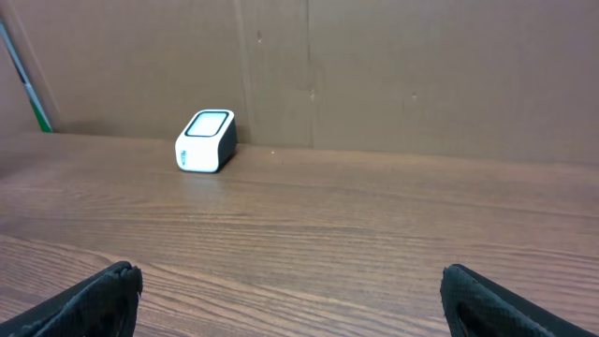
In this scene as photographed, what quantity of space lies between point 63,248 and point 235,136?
343mm

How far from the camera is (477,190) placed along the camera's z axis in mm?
466

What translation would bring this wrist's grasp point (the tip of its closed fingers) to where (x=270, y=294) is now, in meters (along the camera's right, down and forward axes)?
(-0.028, 0.097, 0.219)

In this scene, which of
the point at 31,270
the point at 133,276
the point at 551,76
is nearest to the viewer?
the point at 133,276

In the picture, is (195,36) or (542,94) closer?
(542,94)

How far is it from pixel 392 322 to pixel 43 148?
2.917 feet

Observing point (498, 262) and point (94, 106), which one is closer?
point (498, 262)

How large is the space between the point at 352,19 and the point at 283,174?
0.979 ft

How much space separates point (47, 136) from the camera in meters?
0.842

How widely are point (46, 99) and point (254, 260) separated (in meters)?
0.888

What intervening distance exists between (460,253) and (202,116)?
50.7cm

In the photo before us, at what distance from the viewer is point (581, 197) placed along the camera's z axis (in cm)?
43.5

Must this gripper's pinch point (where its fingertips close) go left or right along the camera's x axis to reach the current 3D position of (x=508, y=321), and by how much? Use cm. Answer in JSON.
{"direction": "right", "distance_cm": 4.8}

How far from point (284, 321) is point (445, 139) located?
17.79 inches

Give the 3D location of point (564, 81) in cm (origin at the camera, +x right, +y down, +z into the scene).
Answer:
(42.4, -13.5, 47.5)

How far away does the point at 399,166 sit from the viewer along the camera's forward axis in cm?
55.6

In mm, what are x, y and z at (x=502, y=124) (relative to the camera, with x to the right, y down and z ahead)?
(360, -76, 528)

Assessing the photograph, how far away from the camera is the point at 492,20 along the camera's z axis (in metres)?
0.468

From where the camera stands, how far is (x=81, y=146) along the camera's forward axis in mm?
753

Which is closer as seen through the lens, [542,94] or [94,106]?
[542,94]

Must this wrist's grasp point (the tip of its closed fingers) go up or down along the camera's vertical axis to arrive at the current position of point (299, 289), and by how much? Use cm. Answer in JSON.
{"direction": "down", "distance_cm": 9.4}

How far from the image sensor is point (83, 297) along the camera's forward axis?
0.068m

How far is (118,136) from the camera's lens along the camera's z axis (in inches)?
32.78

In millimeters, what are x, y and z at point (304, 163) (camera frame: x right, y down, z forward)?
(15, -8, 588)

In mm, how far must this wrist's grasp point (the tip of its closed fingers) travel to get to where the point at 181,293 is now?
277

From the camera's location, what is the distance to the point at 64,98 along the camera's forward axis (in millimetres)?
838

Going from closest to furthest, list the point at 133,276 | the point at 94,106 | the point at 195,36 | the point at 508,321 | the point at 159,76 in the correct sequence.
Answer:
the point at 508,321 → the point at 133,276 → the point at 195,36 → the point at 159,76 → the point at 94,106
